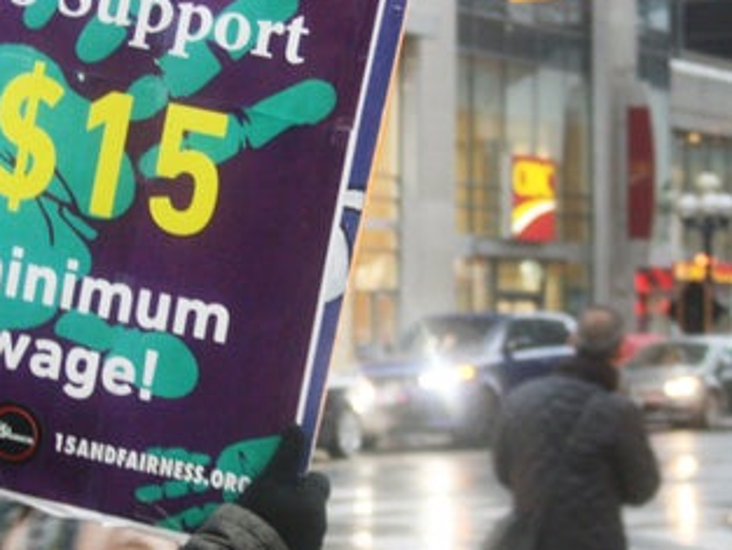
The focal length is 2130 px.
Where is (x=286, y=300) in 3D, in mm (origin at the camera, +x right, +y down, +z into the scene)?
(-115, 37, 3064)

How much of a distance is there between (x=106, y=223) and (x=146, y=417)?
286 millimetres

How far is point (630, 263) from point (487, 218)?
6.33 m

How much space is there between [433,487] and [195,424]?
66.8 ft

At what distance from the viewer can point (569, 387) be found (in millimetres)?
8759

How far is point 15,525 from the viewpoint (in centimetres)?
504

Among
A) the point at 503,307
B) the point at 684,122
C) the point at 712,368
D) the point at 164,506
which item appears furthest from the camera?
the point at 684,122

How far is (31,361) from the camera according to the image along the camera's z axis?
3.05 metres

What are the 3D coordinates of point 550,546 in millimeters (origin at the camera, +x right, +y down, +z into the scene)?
(729, 1073, 8487)

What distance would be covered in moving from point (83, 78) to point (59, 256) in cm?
26

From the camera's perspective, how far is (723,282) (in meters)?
64.2

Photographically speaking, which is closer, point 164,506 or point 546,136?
point 164,506

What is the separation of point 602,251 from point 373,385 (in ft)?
84.2

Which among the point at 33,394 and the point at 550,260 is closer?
the point at 33,394

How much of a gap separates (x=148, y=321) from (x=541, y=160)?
1942 inches

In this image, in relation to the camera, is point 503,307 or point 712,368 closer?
point 712,368

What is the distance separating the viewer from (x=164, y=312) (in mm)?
3056

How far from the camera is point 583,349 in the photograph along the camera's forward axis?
28.9ft

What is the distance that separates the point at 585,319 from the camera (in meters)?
8.85

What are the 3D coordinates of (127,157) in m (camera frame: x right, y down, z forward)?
(-0.34, -0.17, 3.06)

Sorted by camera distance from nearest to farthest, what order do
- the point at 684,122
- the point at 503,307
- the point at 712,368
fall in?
the point at 712,368, the point at 503,307, the point at 684,122

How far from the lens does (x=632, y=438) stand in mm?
8595

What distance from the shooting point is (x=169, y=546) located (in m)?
5.11
